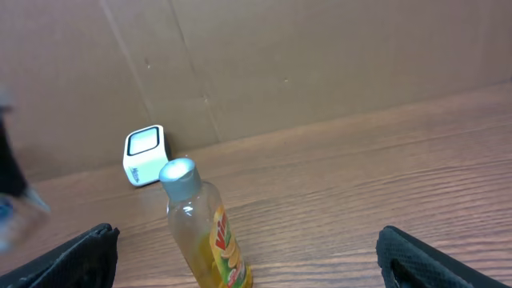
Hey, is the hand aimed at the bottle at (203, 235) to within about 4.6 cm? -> nope
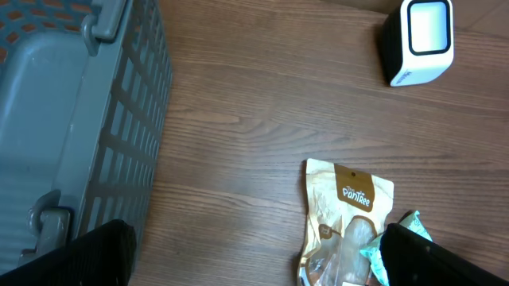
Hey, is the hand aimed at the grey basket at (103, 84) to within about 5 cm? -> nope
